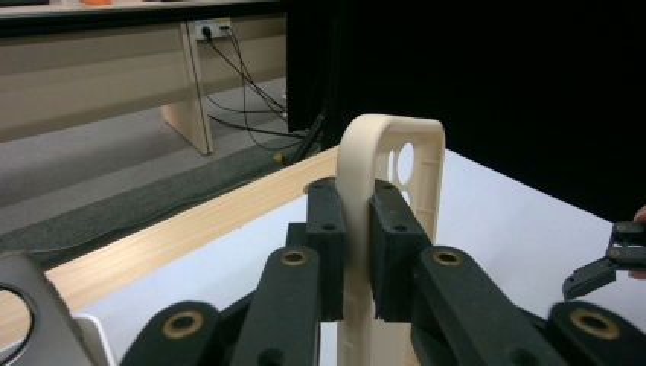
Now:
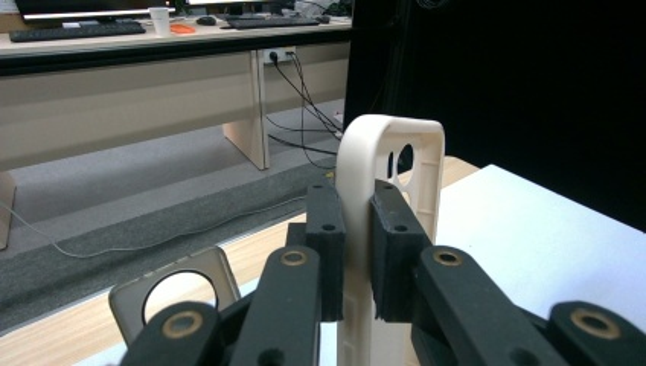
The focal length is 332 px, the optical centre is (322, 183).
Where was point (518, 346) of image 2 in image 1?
on the gripper
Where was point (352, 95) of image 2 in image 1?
[293, 73]
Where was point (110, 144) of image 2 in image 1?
[20, 133]
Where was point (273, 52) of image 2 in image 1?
[206, 27]
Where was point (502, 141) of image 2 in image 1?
[439, 114]
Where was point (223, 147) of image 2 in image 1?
[163, 132]
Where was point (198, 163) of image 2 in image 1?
[135, 151]
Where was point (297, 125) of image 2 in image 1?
[241, 106]
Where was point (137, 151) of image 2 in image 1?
[64, 141]
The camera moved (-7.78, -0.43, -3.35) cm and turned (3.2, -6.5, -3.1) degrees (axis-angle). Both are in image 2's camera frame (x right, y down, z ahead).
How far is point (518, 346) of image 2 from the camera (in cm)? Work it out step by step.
Same point in image 1: it moves with the camera, so can't triangulate
Depth by eye ≈ 4.8 cm
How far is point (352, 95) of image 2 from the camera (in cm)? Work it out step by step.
Same point in image 1: (293, 73)
Lens distortion: small
Corrected for the turn = (293, 73) rotated by (-3.2, 6.5, 3.1) degrees = (336, 93)
Shift in x = 336 − 352 = -16 px
Pixels from centre = 336 − 322 = 14 px
Depth = (focal length × move right − pixels from centre × move ahead) ÷ shift = (332 × (-7.78) − 14 × (-3.35)) ÷ (-16) = (-2582.96 − (-46.9)) ÷ (-16) = -2536.06 ÷ (-16) = 158.5 cm
